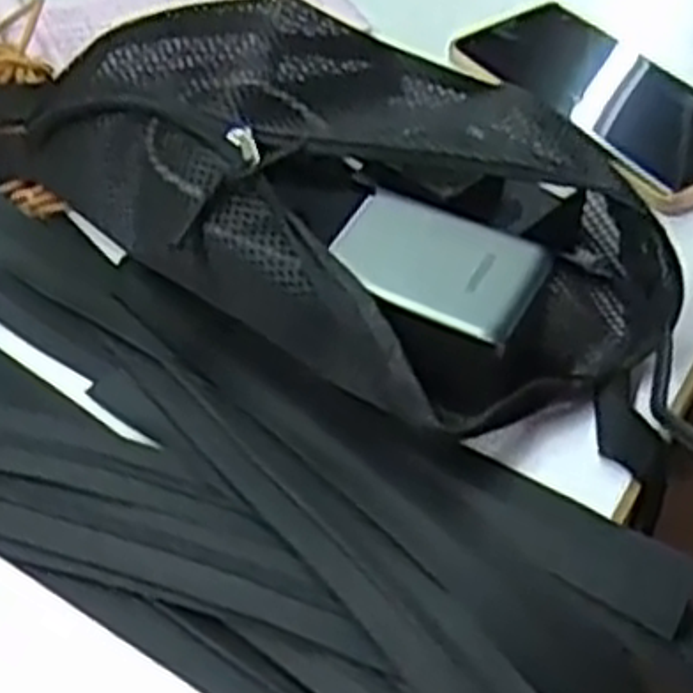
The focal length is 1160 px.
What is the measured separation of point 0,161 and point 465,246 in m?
0.223

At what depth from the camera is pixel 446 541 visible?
15.48 inches

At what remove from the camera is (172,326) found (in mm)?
468

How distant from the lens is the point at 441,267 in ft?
1.422

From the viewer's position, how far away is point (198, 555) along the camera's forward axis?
38.8 cm

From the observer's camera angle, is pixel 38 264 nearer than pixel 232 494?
No

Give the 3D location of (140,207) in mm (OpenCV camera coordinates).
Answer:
(-87, -59, 488)

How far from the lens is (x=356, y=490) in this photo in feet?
1.330

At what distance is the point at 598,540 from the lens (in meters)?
0.400

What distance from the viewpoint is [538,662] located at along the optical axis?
0.370 meters

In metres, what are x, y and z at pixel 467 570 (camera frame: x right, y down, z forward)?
(0.039, 0.073, 0.386)

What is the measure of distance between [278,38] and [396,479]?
0.731ft

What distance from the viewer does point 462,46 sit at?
61.7cm

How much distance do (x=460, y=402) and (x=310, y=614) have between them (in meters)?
0.105

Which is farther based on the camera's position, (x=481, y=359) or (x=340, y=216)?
(x=340, y=216)

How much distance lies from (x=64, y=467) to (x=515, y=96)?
0.274 meters

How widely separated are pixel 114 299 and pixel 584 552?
0.698ft

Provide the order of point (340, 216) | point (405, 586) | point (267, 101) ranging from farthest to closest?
point (267, 101) > point (340, 216) > point (405, 586)

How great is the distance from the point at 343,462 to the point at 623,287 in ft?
0.478

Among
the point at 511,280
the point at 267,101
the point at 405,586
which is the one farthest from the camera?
the point at 267,101

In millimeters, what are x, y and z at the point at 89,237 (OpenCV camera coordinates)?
(-115, -48, 511)

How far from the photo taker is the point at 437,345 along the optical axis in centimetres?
42.1

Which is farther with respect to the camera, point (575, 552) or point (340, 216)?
point (340, 216)
